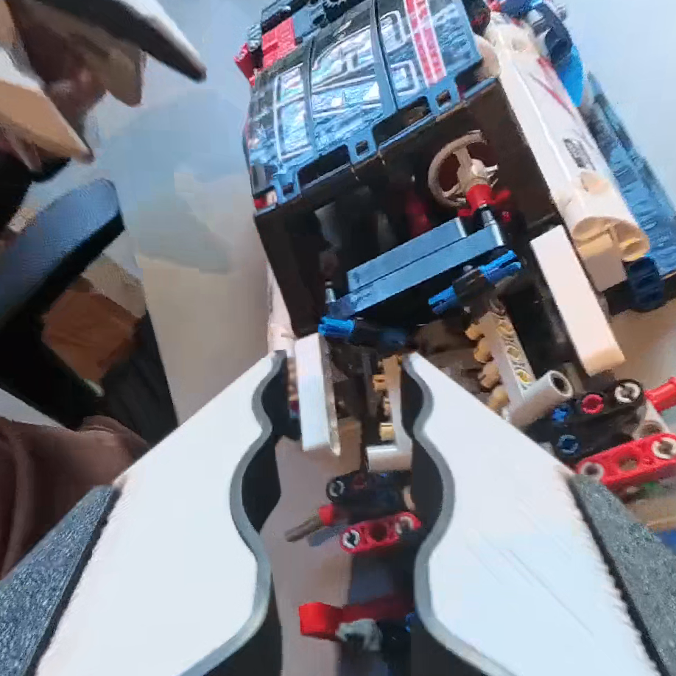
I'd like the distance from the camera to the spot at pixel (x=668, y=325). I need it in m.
0.170 m from the camera.

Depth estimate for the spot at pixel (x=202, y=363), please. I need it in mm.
It's 273 mm away.

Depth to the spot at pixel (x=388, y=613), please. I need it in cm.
Looks like 15.7 cm.

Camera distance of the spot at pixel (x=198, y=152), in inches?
I'd estimate 14.6 in.

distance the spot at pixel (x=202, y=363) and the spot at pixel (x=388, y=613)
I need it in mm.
Around 152 mm, point to point.

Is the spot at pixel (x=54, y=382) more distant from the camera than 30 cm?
Yep

